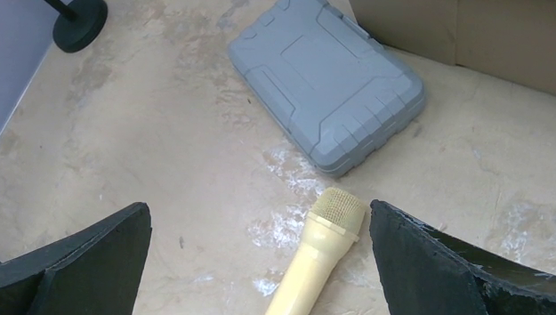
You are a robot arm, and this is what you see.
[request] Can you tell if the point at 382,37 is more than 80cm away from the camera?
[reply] No.
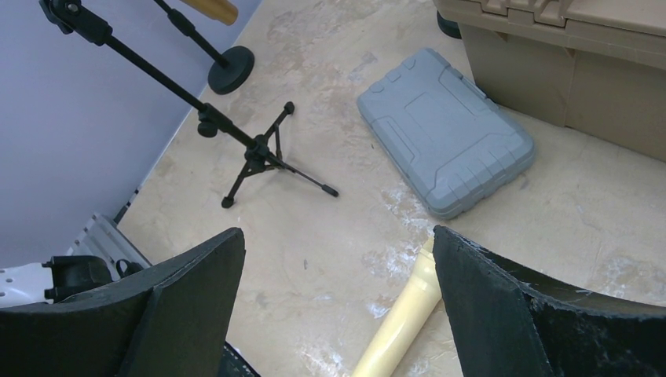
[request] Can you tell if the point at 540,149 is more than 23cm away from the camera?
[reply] Yes.
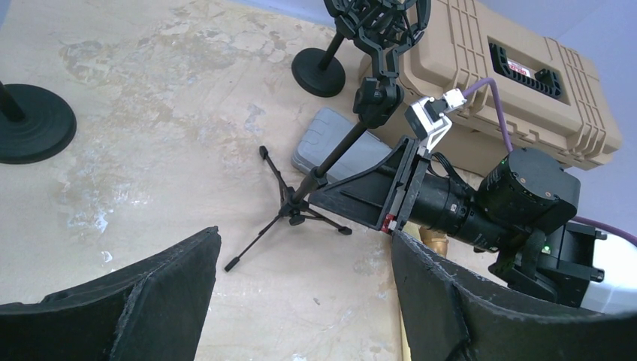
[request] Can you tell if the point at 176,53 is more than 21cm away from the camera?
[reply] Yes.
